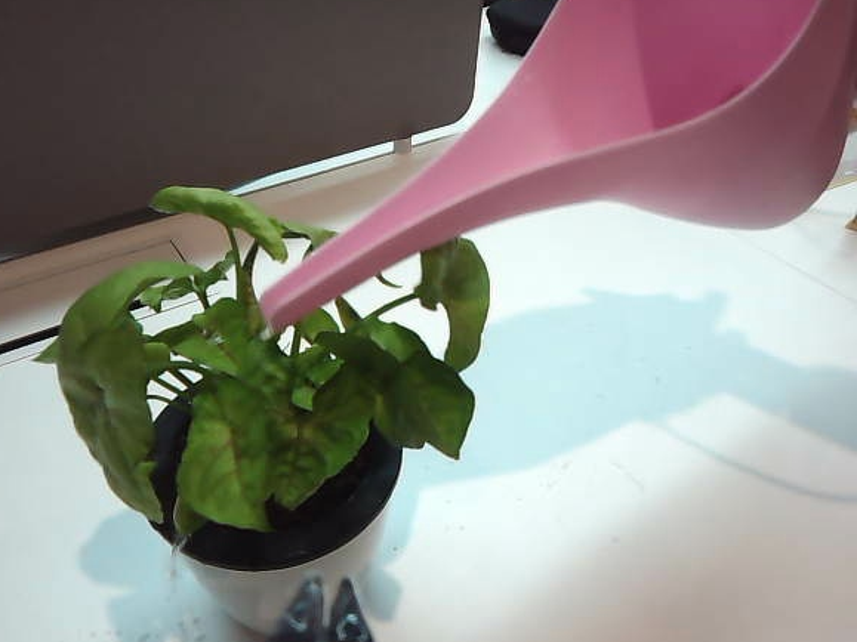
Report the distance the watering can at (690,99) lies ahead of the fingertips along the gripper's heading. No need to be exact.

Measured along the approach axis, the fingertips are short of the watering can at (690,99) by 33 centimeters.

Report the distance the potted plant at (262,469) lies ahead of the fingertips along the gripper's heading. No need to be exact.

Measured along the approach axis, the fingertips are short of the potted plant at (262,469) by 12 centimeters.

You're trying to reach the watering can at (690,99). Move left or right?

Relative to the gripper, the watering can at (690,99) is on the right.

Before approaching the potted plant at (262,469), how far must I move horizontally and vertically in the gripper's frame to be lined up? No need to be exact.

The in-plane displacement from the gripper axis to the potted plant at (262,469) amounts to 4 centimeters left and 8 centimeters down.

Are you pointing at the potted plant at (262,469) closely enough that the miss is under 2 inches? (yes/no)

No.

